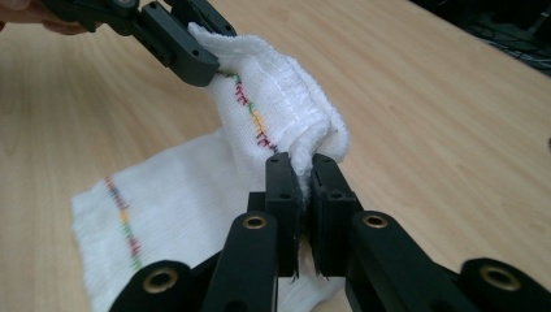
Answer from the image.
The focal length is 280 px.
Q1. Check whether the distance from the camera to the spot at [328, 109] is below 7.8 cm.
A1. No.

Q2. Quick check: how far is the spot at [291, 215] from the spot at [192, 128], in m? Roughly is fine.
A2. 0.18 m

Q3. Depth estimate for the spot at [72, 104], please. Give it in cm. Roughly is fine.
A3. Its depth is about 24 cm.

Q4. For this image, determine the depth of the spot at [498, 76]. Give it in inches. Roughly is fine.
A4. Maybe 12 in.

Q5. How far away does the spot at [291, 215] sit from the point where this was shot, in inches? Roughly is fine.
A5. The spot at [291, 215] sits about 3 in away.

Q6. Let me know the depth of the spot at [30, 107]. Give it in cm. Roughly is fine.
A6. It's about 24 cm away.

